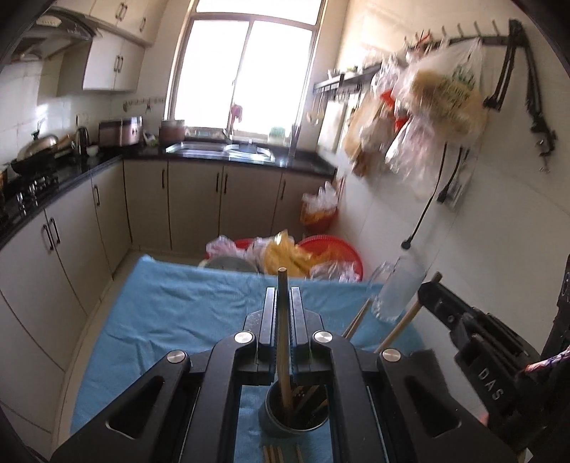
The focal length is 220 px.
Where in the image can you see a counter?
[53,185]

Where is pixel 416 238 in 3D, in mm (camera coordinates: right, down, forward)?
(448, 4, 644)

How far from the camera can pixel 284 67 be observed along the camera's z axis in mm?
1453

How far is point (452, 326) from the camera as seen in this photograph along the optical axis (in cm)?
9.8

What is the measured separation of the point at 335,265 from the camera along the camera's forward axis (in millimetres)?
907

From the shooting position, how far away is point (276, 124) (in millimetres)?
1725

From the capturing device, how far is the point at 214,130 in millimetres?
1676

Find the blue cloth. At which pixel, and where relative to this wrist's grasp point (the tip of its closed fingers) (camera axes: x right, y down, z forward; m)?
(171,313), offset (-0.222, 0.117, 0.245)

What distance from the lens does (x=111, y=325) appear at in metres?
0.30

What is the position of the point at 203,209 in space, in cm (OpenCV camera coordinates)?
(-53.4, -18.6, 139.5)

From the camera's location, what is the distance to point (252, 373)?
0.220 ft

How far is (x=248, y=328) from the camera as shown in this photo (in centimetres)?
9.0

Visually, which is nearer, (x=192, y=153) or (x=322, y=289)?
(x=322, y=289)

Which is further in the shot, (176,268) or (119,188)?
(119,188)

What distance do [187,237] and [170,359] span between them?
158.2 cm

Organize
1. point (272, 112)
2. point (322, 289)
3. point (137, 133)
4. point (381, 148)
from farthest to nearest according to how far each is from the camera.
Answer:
point (272, 112) → point (137, 133) → point (381, 148) → point (322, 289)

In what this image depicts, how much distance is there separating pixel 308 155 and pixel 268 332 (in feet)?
6.00

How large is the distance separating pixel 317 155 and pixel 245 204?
2.563ft

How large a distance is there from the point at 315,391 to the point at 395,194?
0.77m

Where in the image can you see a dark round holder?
[274,426]

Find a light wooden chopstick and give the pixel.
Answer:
(282, 321)
